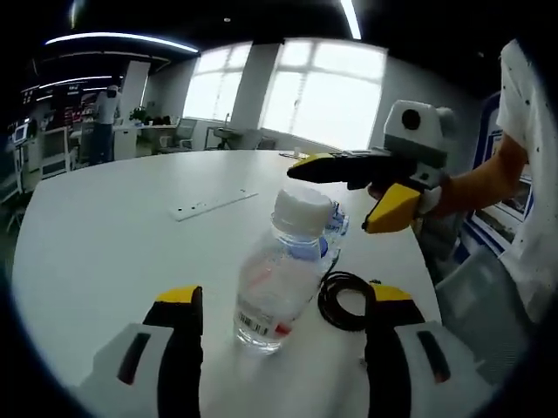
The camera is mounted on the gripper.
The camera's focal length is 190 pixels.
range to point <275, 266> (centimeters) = 10.1
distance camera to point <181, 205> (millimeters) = 393
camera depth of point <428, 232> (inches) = 63.8
